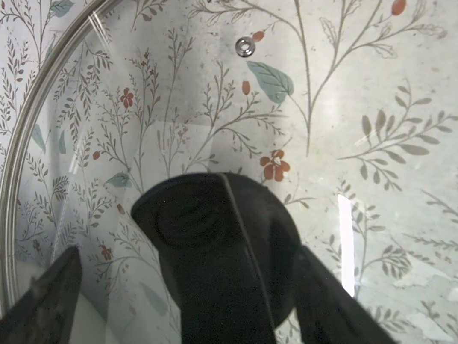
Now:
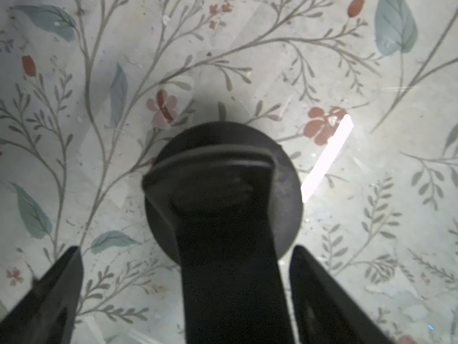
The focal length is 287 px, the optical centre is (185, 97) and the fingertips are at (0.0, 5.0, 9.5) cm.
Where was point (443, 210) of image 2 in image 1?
[407, 187]
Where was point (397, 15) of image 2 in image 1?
[271, 77]
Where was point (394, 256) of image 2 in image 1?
[397, 245]
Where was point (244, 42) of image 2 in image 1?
[203, 141]
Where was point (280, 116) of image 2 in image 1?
[246, 174]
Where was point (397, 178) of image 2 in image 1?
[349, 178]
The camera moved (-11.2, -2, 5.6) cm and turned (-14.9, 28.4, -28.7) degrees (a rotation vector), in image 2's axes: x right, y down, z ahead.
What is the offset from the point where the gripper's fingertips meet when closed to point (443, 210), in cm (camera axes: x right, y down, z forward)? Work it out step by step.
Same point in image 1: (407, 187)
Lens distortion: small
With the camera's turn undone = (407, 187) rotated by (14.9, -28.4, 28.7) degrees = (194, 145)
Disparity in x = 194 - 443 = -249 px
Pixels from centre = 194 - 185 = 9 px
Depth = (focal length · move right - pixels from centre · move ahead) / disparity = (287 · (-11.2) - 9 · 5.6) / (-249) = (-3214.4 - 50.4) / (-249) = -3264.8 / (-249) = 13.1 cm
Right of the camera ≈ 11.8 cm
Down from the camera ≈ 4.8 cm
From the fingertips = (right, down, depth) - fingertips = (11.8, 4.8, 13.1) - (0.0, 5.0, 9.5) = (11.8, -0.2, 3.6) cm
Would the fingertips close on that exact spot? no
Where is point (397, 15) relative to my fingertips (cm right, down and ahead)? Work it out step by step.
Same point in image 1: (271, 77)
Lens distortion: small
With the camera's turn undone = (271, 77) rotated by (14.9, -28.4, 28.7) degrees = (149, 12)
Disparity in x = 149 - 397 = -248 px
Pixels from centre = 149 - 185 = -36 px
Depth = (focal length · move right - pixels from centre · move ahead) / disparity = (287 · (-11.2) - (-36) · 5.6) / (-248) = (-3214.4 - (-201.6)) / (-248) = -3012.8 / (-248) = 12.1 cm
Right of the camera ≈ 8.9 cm
Down from the camera ≈ -3.2 cm
From the fingertips = (right, down, depth) - fingertips = (8.9, -3.2, 12.1) - (0.0, 5.0, 9.5) = (8.9, -8.2, 2.6) cm
Would the fingertips close on that exact spot? no
